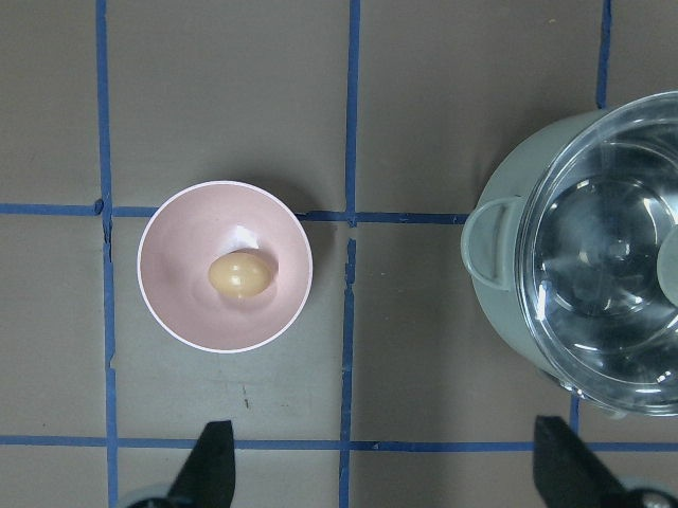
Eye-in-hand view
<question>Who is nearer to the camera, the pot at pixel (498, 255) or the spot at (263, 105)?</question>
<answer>The pot at pixel (498, 255)</answer>
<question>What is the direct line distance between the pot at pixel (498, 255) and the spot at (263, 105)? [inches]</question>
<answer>10.3 in</answer>
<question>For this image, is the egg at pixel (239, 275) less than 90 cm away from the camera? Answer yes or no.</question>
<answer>Yes</answer>
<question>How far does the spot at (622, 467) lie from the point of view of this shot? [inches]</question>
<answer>20.5 in</answer>
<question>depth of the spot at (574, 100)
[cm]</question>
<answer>48.0 cm</answer>
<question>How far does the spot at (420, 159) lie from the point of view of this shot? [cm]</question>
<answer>48.2 cm</answer>
